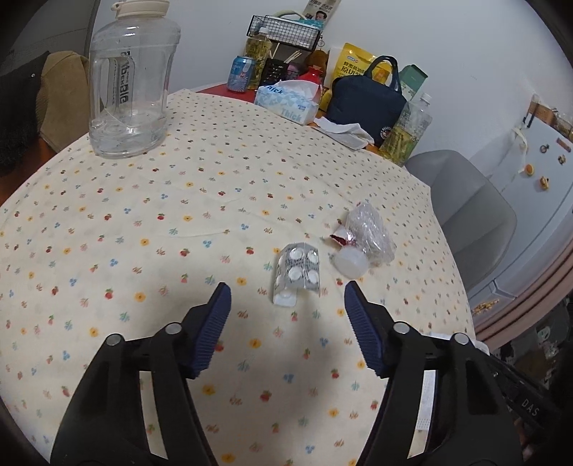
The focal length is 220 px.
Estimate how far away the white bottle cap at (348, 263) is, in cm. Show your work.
True size ≈ 3.0 cm
Opposite edges: (339, 272), (363, 251)
Size in the image = √((363 − 339)² + (272 − 251)²) = 32 px
Depth = focal length × true size ÷ size in the image = 220 × 3.0 ÷ 32 = 20.6 cm
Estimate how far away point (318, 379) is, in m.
0.131
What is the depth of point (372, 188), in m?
0.366
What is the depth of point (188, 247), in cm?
17.1
